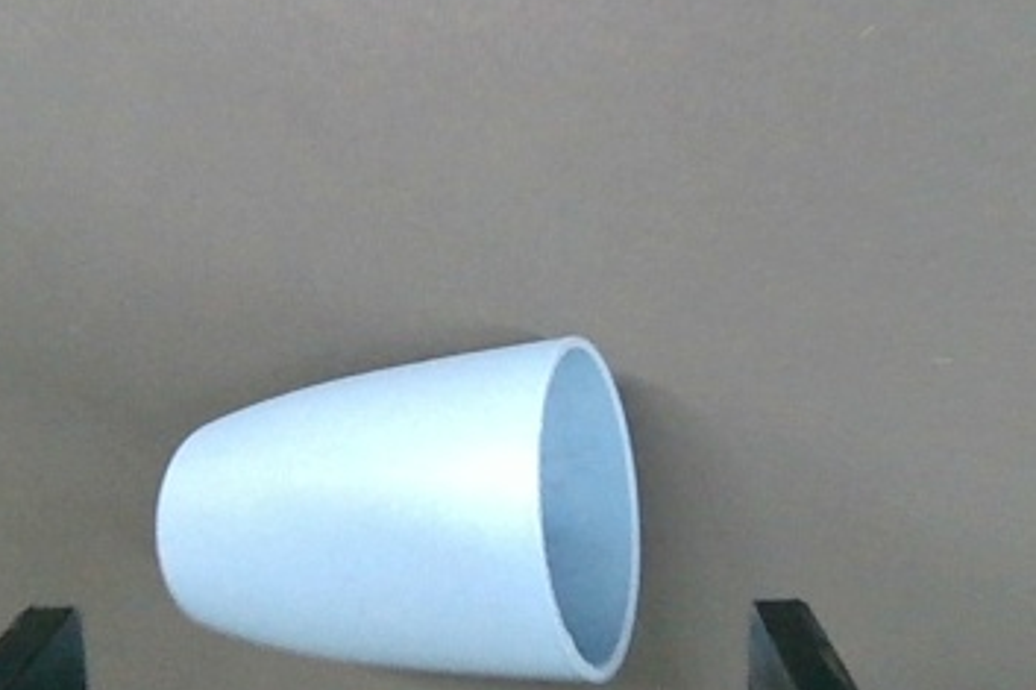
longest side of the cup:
4.6 inches
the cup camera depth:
9.5 inches
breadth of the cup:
2.7 inches
